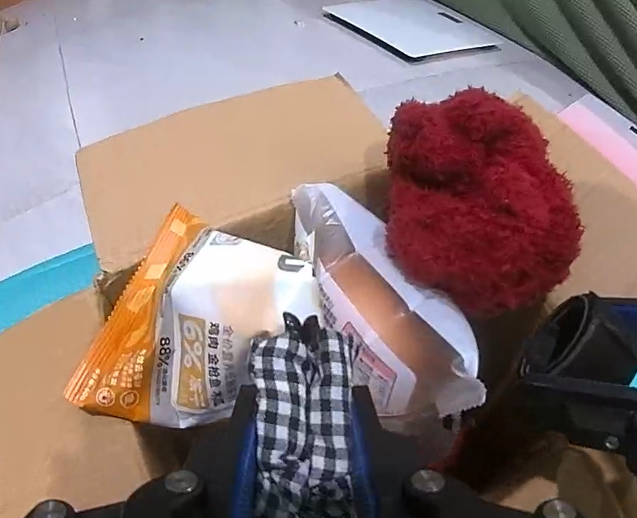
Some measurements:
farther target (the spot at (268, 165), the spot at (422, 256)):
the spot at (268, 165)
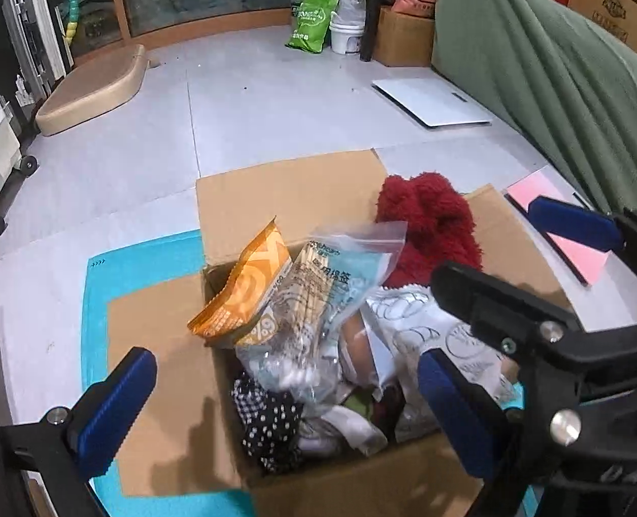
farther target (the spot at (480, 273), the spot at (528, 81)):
the spot at (528, 81)
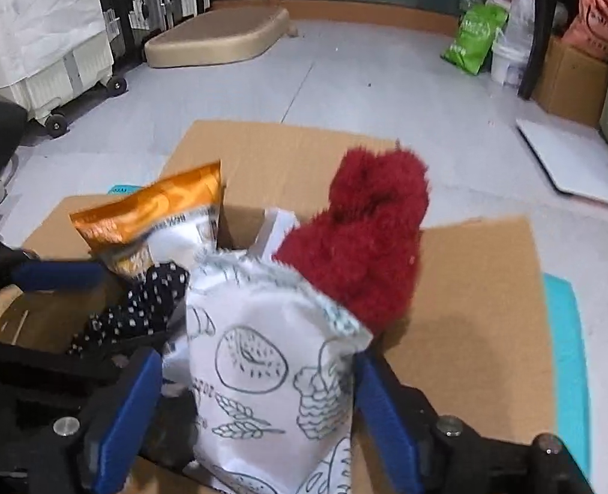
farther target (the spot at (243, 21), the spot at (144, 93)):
the spot at (243, 21)
